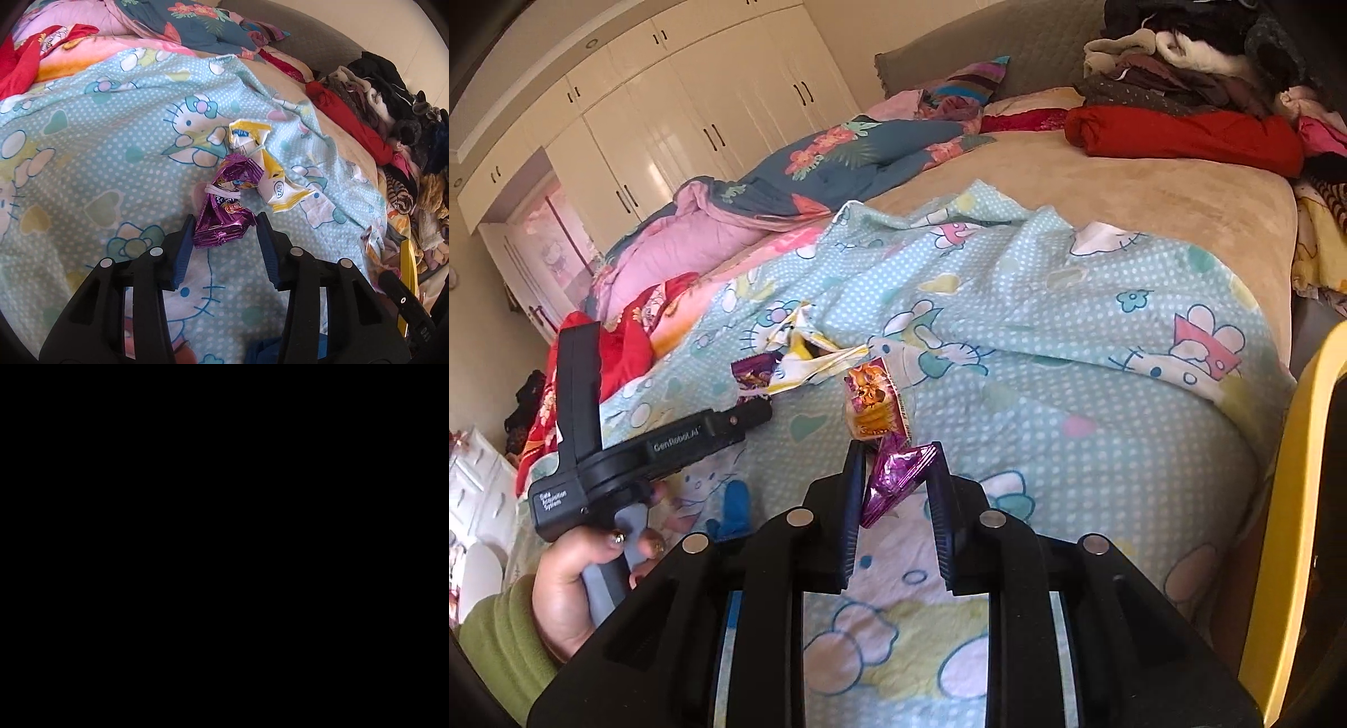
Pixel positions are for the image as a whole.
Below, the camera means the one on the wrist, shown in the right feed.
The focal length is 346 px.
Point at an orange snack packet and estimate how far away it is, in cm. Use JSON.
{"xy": [874, 403], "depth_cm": 15.4}
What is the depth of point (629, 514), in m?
0.14
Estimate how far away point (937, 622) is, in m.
0.11
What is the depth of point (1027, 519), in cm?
12.8
